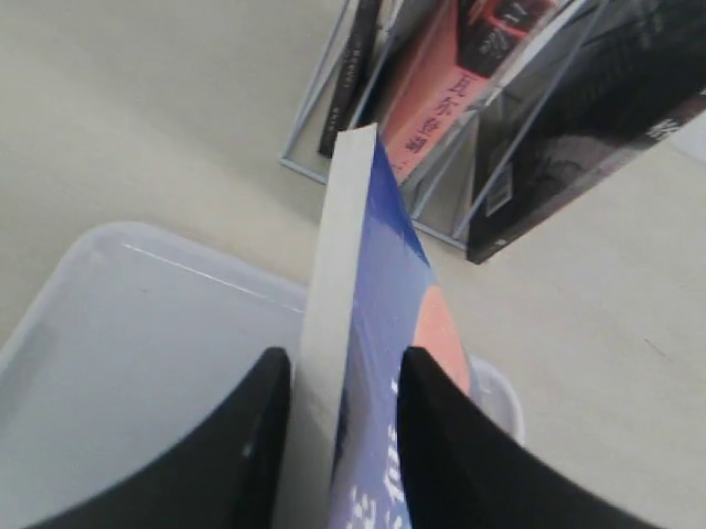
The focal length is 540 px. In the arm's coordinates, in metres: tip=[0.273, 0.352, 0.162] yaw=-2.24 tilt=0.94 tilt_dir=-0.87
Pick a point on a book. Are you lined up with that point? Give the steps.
Book: pixel (364, 30)
Going straight down, the gripper lands at: (248, 489)
Gap right in the picture: about 0.027 m
Gap up in the picture: about 0.216 m
Picture right, in the arm's axes = (cos(yaw), sin(yaw)) = (cos(-2.24), sin(-2.24)) = (-0.620, -0.784)
Picture up, in the arm's axes = (-sin(yaw), cos(yaw)) = (0.784, -0.620)
Move = gap right * picture right + gap up * picture up = 0.027 * (-0.620, -0.784) + 0.216 * (0.784, -0.620) = (0.153, -0.155) m
Goal = tip + move = (0.273, 0.352) + (0.153, -0.155) = (0.426, 0.197) m
Distance to move = sqrt(0.153^2 + (-0.155)^2) = 0.218 m
Lined up (within 0.02 m)? 0.218 >= 0.02, so no
